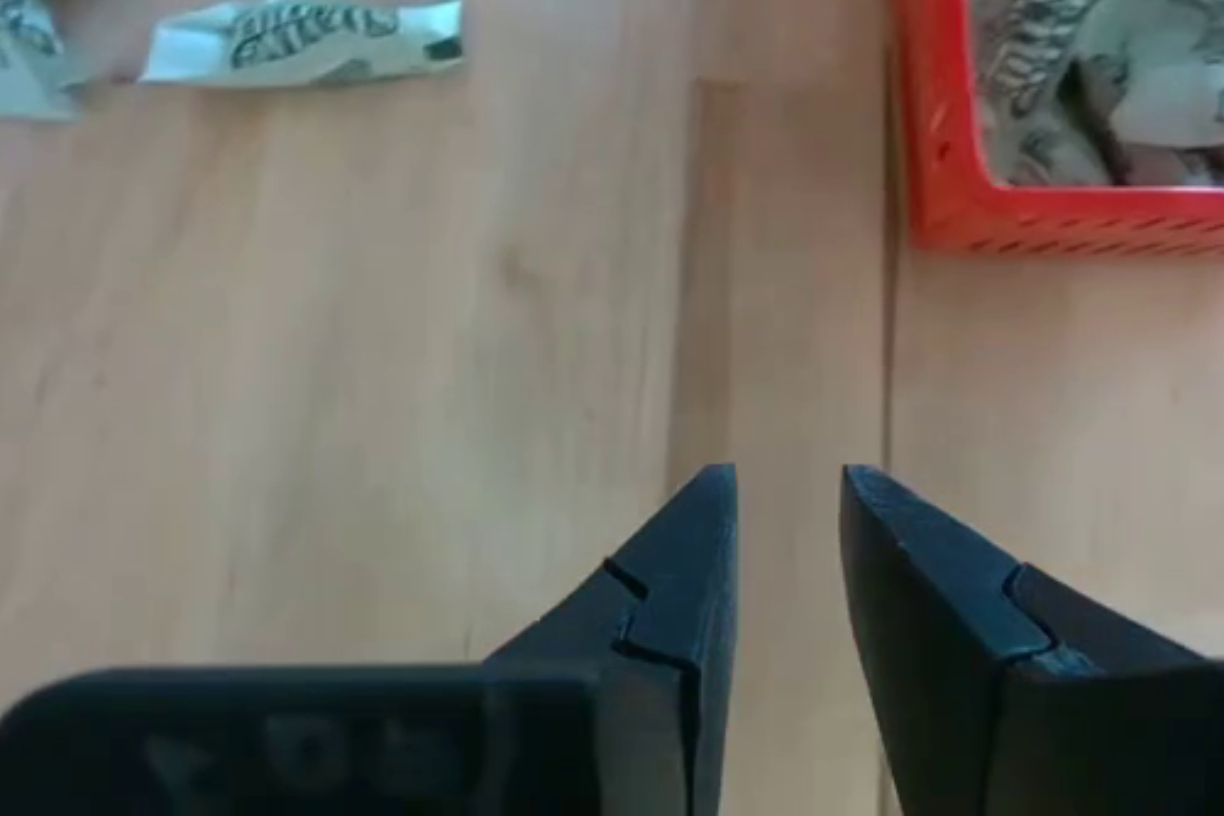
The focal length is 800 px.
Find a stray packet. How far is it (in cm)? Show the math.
Position in the image: (282, 42)
Edges: (155, 41), (460, 41)
Apparent size = 460 - 155 = 305 px
True size ≈ 5.7 cm
Depth = focal length · true size / apparent size = 800 · 5.7 / 305 = 15.0 cm
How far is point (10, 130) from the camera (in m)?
0.157
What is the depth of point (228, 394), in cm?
15.1
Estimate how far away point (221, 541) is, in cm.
14.5
